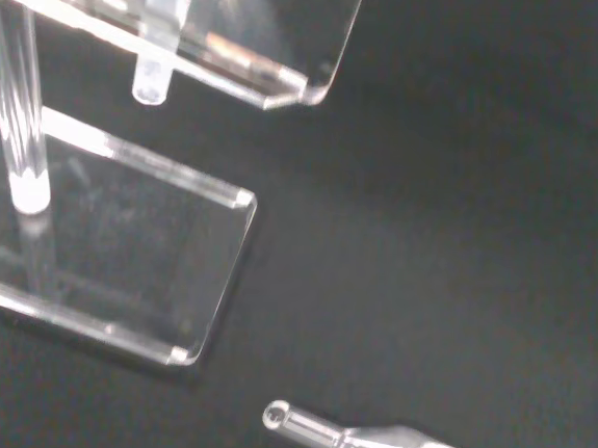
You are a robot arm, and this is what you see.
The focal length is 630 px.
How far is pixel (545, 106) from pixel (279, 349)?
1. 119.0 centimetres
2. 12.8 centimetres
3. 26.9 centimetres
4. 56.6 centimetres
3.
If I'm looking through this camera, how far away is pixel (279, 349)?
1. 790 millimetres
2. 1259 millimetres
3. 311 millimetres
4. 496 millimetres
3.
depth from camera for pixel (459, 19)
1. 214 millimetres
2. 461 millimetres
2.
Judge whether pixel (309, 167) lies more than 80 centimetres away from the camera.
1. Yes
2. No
2.
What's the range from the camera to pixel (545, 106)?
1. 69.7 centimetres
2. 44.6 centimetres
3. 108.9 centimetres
2.
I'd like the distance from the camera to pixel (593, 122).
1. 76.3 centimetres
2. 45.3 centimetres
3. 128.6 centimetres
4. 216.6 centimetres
2.
